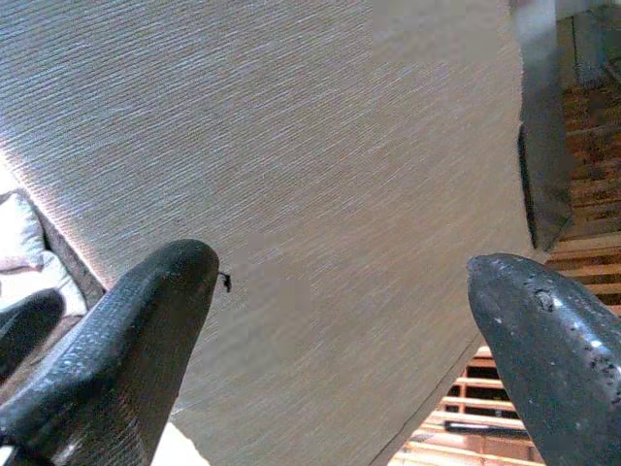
Estimate the distance from the camera to the spot at (438, 89). Tell me briefly. Maybe 26.1 cm.
Estimate the distance from the camera to the spot at (162, 52). Tell me briefly. Maybe 17.6 cm.
Estimate the distance from the camera to the spot at (453, 164). Tell me briefly. Maybe 28.0 cm.
Estimate the distance from the camera to the spot at (513, 359). Tell me briefly. Maybe 8.0 cm.
